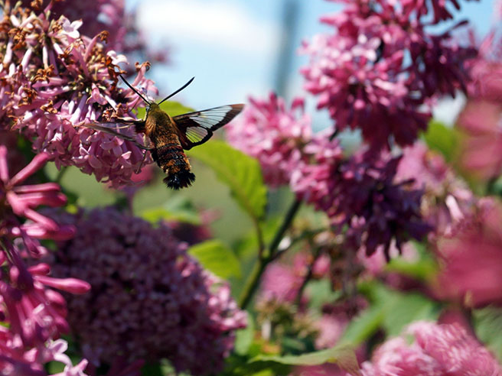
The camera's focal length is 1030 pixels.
how long is the moth at (173, 134) actually, not in the image
Answer: About 4.7 centimeters.
Measure how far the moth at (173, 134) and the pink lilac flower at (20, 95) are from each other.
Answer: Roughly 4.8 centimeters in a straight line.
